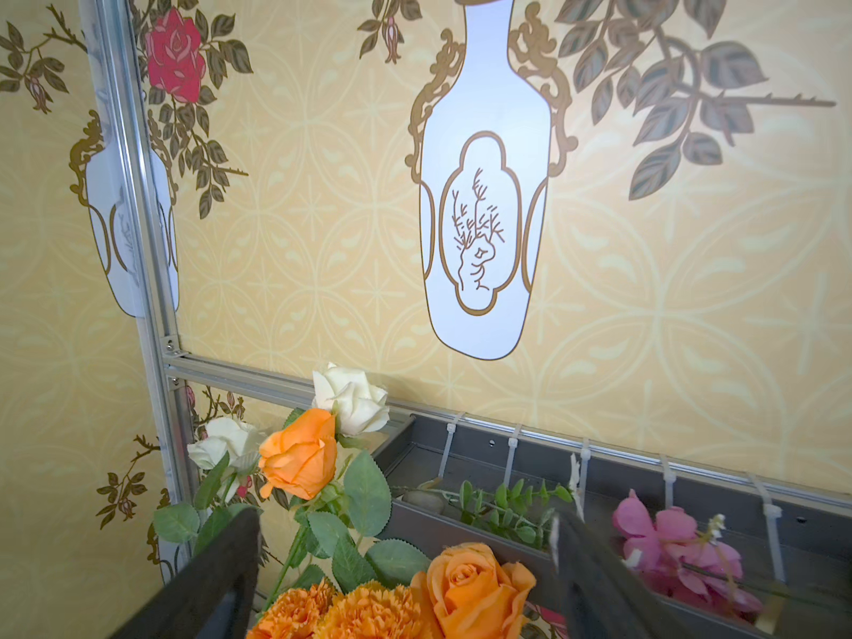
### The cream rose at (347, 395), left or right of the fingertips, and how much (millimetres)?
47 mm left

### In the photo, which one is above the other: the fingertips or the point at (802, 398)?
The point at (802, 398)

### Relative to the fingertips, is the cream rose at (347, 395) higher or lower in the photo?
Higher

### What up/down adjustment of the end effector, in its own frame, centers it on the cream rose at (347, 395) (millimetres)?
105 mm down

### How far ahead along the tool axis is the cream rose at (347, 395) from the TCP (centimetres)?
About 18.9 cm

